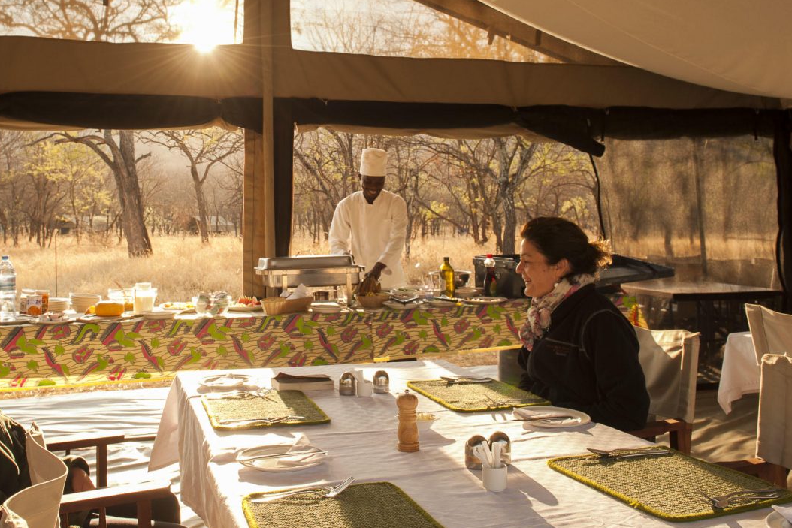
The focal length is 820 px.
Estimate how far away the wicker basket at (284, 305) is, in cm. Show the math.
Edge pixels: (262, 305), (313, 301)
Physical size ≈ 25.7 cm
Apparent size = √((313 - 262)² + (305 - 301)²) = 51 px
Depth = focal length × physical size / apparent size = 820 × 25.7 / 51 = 413.2 cm
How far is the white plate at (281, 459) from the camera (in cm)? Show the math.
Edge pixels: (236, 459), (327, 456)
Physical size ≈ 18.5 cm
Apparent size = √((327 - 236)² + (459 - 456)²) = 91 px
Depth = focal length × physical size / apparent size = 820 × 18.5 / 91 = 166.7 cm
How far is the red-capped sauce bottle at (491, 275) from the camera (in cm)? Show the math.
Edge pixels: (490, 254), (490, 296)
Physical size ≈ 24.6 cm
Apparent size = 296 - 254 = 42 px
Depth = focal length × physical size / apparent size = 820 × 24.6 / 42 = 480.3 cm
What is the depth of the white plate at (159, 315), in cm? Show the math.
Edge pixels: (141, 314), (177, 313)
Physical size ≈ 17.7 cm
Apparent size = √((177 - 141)² + (314 - 313)²) = 36 px
Depth = focal length × physical size / apparent size = 820 × 17.7 / 36 = 403.2 cm
